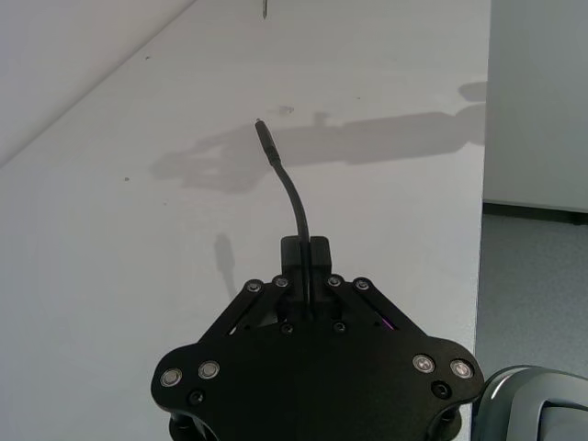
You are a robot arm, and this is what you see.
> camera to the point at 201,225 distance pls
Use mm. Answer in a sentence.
The estimated depth of the point at 201,225 from the camera is 351mm.
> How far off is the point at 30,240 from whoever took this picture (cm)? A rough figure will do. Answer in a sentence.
From the viewpoint of this photo, the point at 30,240 is 37cm away.
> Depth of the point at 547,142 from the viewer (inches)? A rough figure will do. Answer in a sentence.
The z-distance from the camera to the point at 547,142 is 40in.
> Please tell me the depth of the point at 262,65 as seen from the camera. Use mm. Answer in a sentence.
The point at 262,65 sits 529mm from the camera.
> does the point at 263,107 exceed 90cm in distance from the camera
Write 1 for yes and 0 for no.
0
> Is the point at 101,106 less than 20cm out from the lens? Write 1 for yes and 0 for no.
0
